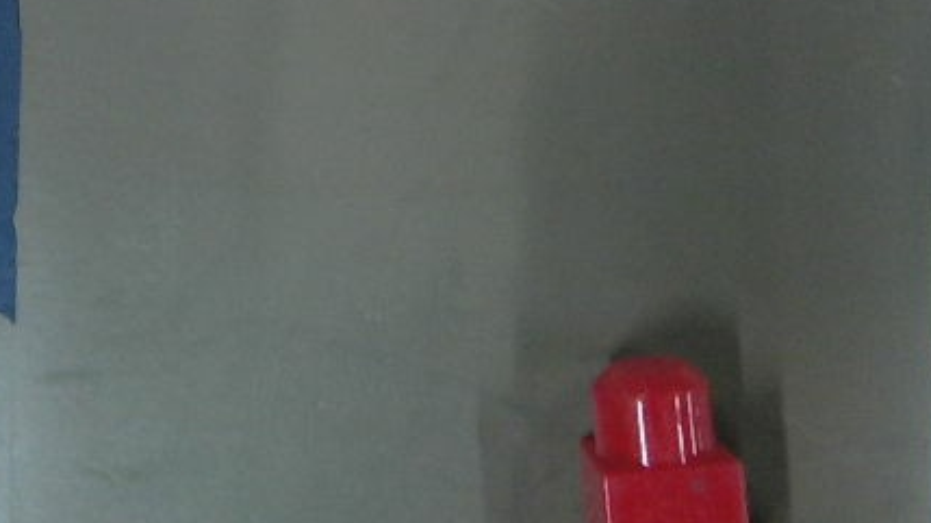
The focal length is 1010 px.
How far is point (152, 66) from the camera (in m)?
0.250
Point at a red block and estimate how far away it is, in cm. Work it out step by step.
Pixel: (665, 487)
Edge pixels: (587, 503), (743, 490)
Size in the image = √((743 - 587)² + (503 - 490)²) = 157 px
Actual size ≈ 3.4 cm
Depth = focal length · actual size / size in the image = 1010 · 3.4 / 157 = 21.9 cm
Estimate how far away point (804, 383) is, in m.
0.248
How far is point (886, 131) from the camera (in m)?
0.246
